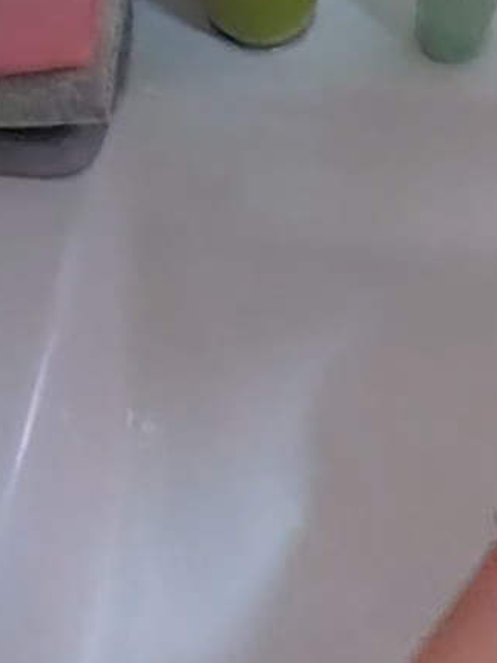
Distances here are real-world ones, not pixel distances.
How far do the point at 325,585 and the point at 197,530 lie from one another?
0.068 m

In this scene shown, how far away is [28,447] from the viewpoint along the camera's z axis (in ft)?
1.610

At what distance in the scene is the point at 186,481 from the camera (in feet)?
1.672

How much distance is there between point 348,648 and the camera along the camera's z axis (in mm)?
494

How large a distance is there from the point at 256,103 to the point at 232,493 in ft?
0.628

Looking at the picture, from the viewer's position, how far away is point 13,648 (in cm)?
47.4

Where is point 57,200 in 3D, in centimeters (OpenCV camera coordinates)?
(-8.8, -6.1, 46.7)

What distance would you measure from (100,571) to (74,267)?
0.477 ft

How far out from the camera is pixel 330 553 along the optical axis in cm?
50.9

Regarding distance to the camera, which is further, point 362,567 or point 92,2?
point 362,567

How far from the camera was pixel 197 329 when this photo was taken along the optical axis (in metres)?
0.507

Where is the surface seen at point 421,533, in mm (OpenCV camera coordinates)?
(85, 99, 509)

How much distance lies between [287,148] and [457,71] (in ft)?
0.315

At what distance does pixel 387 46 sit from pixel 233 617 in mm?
287

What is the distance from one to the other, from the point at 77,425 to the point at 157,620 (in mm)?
100

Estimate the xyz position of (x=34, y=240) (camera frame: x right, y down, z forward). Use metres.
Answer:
(-0.099, -0.042, 0.471)

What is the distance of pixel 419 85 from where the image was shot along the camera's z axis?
49.6 centimetres

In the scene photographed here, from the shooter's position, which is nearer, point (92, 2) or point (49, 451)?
point (92, 2)

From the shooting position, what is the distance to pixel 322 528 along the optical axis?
0.512 meters

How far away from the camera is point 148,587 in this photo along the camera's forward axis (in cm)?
49.7
